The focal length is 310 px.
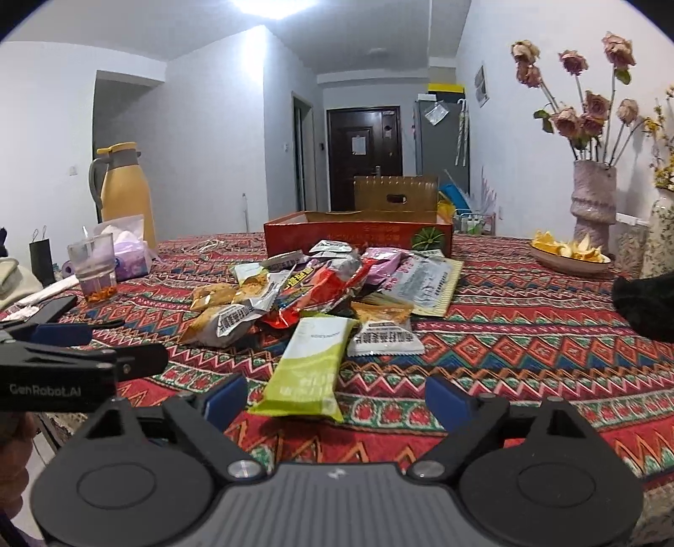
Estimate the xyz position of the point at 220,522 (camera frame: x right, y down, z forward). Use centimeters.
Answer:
(-1.9, 3.6, 4.0)

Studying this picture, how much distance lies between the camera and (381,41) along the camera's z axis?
2.696 metres

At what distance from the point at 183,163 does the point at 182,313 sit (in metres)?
3.335

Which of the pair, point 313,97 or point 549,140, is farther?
point 313,97

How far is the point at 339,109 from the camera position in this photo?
4258 millimetres

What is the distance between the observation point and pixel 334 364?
0.663 feet

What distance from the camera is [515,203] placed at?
1.490 meters

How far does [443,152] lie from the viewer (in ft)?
9.037

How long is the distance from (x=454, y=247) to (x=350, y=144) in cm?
453.0

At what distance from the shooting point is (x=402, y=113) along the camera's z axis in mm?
4085

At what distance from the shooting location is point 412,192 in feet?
4.363

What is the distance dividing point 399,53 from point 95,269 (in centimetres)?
430.3

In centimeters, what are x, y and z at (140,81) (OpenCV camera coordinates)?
(-223.9, -252.1, 232.9)

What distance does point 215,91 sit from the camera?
2.514 metres

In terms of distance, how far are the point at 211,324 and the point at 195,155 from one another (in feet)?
10.972

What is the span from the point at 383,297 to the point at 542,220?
1.225 m

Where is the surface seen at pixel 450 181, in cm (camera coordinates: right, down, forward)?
(112.6, -123.0, 283.4)

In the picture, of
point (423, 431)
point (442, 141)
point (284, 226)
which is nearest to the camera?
point (423, 431)

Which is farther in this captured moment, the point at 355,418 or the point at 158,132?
the point at 158,132

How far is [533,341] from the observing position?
25.2 centimetres

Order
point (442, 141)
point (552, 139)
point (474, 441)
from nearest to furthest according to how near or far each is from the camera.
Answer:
point (474, 441), point (552, 139), point (442, 141)

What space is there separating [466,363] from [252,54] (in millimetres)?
3425

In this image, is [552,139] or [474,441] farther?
[552,139]
